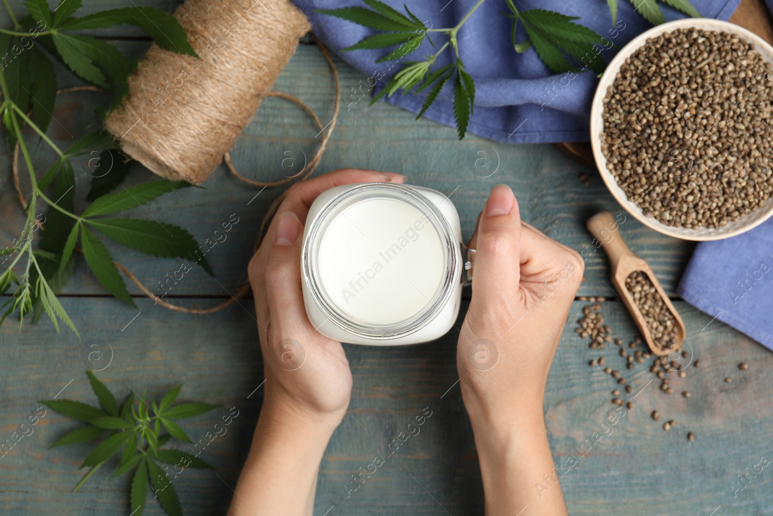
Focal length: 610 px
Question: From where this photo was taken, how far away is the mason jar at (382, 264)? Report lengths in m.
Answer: 0.282 meters

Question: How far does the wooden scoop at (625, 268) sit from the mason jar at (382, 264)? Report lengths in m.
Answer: 0.186 meters

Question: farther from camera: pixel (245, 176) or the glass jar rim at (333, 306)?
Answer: Pixel (245, 176)

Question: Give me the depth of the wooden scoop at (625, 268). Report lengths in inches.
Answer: 15.3 inches

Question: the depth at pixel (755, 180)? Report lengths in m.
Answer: 0.362 meters

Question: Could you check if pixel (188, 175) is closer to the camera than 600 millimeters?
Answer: Yep

